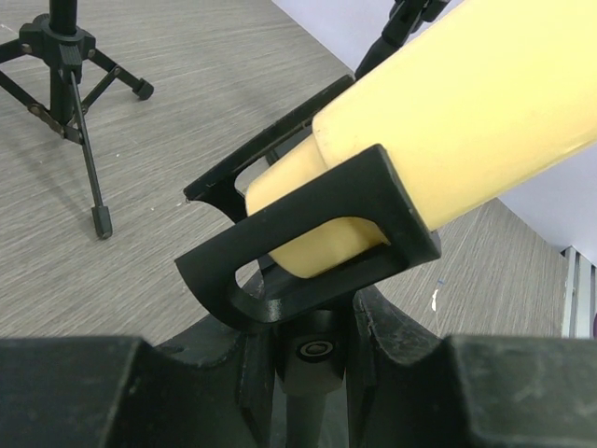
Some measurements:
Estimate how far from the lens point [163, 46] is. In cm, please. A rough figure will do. roughly 45 centimeters
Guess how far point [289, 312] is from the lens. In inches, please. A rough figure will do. roughly 3 inches
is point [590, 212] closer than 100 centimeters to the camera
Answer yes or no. yes
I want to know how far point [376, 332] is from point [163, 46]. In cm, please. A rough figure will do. roughly 46 centimeters
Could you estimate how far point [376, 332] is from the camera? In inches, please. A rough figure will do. roughly 3 inches
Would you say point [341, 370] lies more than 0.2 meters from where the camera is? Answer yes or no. no
